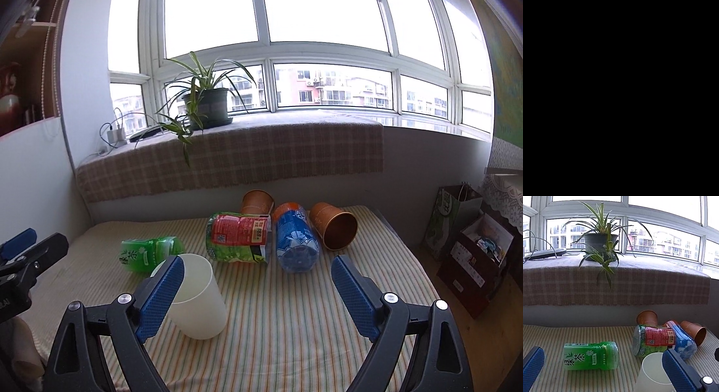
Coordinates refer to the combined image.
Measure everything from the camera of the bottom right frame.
Measure longest side of the green tea bottle seen at (591, 357).
1) 28 mm 2) 115 mm 3) 14 mm 4) 57 mm
=> 2
Give the depth of the white cup seen at (651, 382) relative to the camera.
1) 111 mm 2) 188 mm 3) 65 mm
=> 2
What depth would a depth sensor at the camera report for the green tea bottle seen at (591, 357)?
1) 1043 mm 2) 285 mm 3) 545 mm 4) 1996 mm
=> 2
Give the depth of the potted plant seen at (599, 239) relative to the camera.
1) 1581 mm 2) 906 mm 3) 519 mm
=> 3
